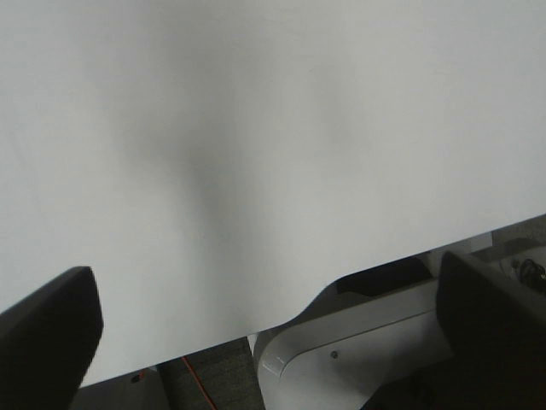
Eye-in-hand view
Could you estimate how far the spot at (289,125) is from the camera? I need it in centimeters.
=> Roughly 30.9 centimeters.
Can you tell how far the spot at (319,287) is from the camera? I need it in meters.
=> Roughly 0.340 meters.
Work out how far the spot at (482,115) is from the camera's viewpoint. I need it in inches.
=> Roughly 13.3 inches.
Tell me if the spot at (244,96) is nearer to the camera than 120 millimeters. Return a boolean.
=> False
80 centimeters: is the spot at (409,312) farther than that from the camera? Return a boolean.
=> False
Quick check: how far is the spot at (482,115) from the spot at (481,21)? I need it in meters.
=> Roughly 0.071 meters.
